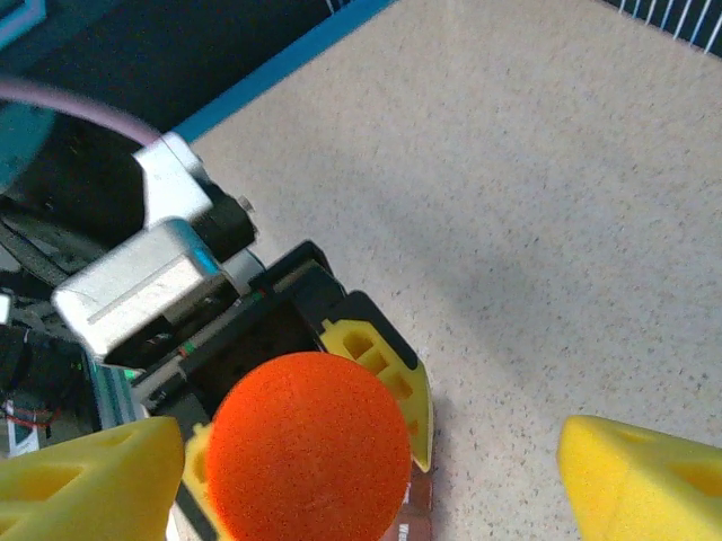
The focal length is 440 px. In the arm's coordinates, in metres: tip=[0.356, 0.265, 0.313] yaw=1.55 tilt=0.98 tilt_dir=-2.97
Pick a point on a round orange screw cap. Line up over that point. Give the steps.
Round orange screw cap: at (309, 455)
Spot straight below the gripper: (382, 445)
Error right in the image: about -0.016 m
Error up in the image: about -0.002 m
Image right, in the arm's axes = (cos(yaw), sin(yaw)) = (cos(1.55), sin(1.55)) = (0.021, 1.000)
Image up, in the arm's axes = (-sin(yaw), cos(yaw)) = (-1.000, 0.021)
Move = error right * image right + error up * image up = -0.016 * (0.021, 1.000) + (-0.002) * (-1.000, 0.021) = (0.002, -0.016) m
New position = tip + move = (0.356, 0.265) + (0.002, -0.016) = (0.358, 0.249) m
Length of the move = sqrt(0.002^2 + (-0.016)^2) = 0.016 m
Lined up before the move (within 0.02 m)? 0.016 < 0.02, so yes
